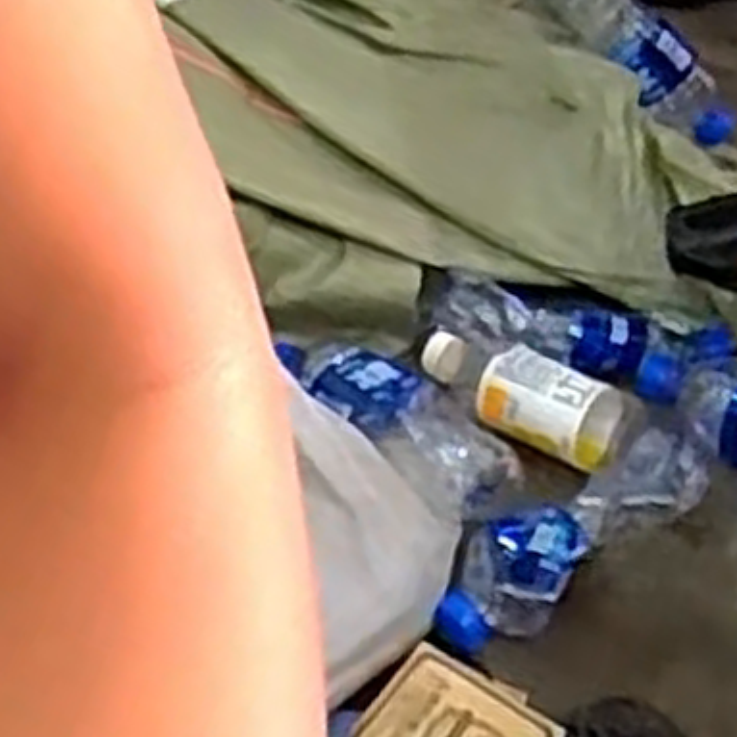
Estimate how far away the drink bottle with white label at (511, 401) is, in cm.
91.6
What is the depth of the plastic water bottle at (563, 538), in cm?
82.8
